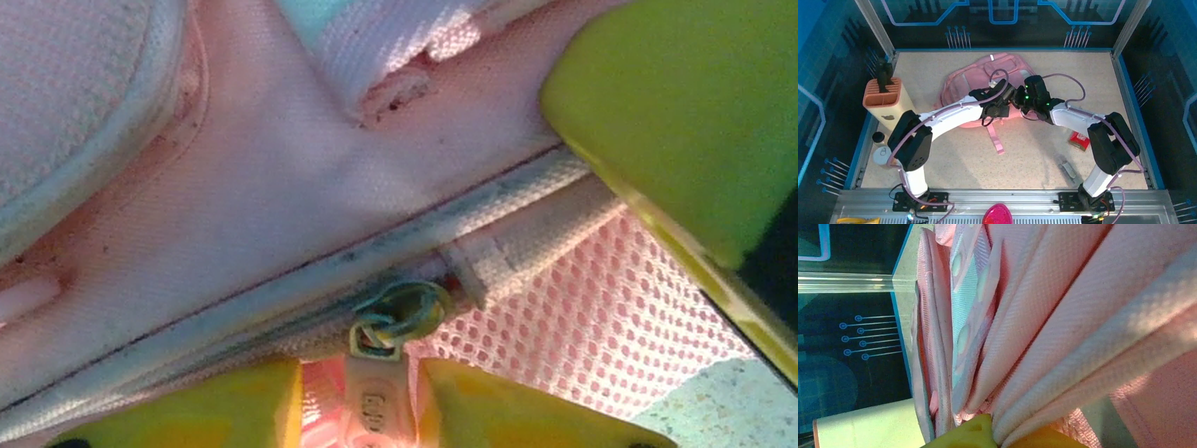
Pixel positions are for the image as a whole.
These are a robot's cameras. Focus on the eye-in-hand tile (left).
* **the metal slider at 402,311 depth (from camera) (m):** 0.080
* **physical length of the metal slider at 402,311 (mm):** 17
